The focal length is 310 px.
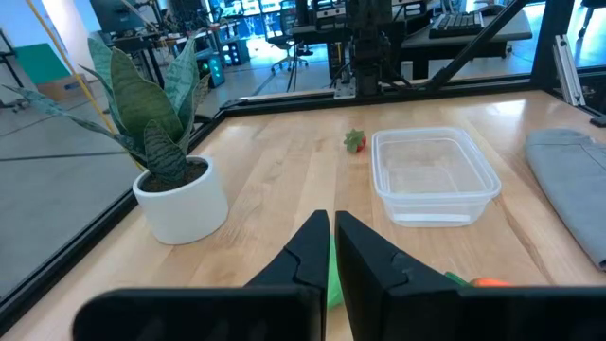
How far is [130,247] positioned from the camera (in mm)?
391

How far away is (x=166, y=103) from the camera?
307 mm

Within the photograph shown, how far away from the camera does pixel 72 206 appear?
2.439 m

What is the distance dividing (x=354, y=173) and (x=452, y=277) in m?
0.218

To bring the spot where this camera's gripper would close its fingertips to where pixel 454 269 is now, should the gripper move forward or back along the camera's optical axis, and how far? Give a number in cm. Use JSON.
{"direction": "forward", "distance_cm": 17.8}

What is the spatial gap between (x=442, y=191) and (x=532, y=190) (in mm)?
102

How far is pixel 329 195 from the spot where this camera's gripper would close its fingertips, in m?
0.319

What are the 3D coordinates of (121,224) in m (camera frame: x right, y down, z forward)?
(-0.264, 0.074, 0.437)

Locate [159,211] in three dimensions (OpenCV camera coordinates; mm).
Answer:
(-169, 44, 354)

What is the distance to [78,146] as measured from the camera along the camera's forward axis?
3.599 metres

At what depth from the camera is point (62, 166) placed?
126.68 inches

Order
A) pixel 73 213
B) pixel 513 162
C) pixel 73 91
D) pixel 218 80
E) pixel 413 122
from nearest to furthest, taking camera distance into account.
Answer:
pixel 513 162
pixel 413 122
pixel 73 213
pixel 218 80
pixel 73 91

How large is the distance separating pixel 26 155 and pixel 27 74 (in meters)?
2.183

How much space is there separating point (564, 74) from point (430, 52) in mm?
474

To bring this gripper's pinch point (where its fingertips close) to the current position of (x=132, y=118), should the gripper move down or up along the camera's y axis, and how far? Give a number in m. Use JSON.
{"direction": "up", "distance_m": 0.073}

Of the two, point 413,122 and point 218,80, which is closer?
point 413,122

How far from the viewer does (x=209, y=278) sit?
12.83 inches

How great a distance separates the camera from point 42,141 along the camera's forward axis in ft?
13.152

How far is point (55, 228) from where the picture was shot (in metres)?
2.181

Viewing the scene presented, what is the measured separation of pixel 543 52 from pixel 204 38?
4.858 metres

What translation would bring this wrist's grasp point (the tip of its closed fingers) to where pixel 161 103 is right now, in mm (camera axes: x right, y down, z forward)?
(-153, -89, 194)

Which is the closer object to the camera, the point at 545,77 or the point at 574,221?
the point at 574,221

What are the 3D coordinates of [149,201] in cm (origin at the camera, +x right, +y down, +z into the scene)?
(-17.8, 3.2, 34.8)

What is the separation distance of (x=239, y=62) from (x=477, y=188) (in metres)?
5.383

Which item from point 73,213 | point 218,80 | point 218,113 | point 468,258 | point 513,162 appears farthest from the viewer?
point 218,80

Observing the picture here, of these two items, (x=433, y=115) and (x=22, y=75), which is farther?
(x=22, y=75)

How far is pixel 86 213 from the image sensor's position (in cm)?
230.4
